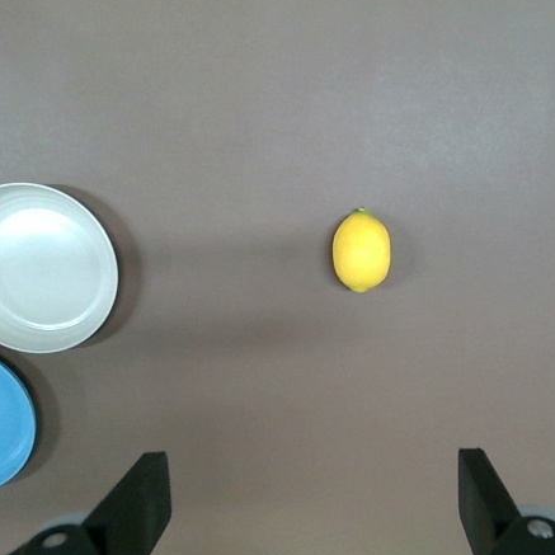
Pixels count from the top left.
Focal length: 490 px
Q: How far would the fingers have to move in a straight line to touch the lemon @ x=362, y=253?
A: Distance is 36.7 cm.
